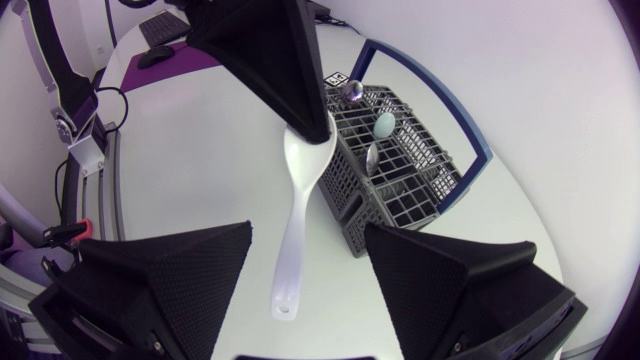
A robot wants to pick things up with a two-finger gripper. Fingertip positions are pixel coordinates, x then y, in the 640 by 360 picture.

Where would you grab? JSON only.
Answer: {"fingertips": [[255, 261], [316, 266]]}

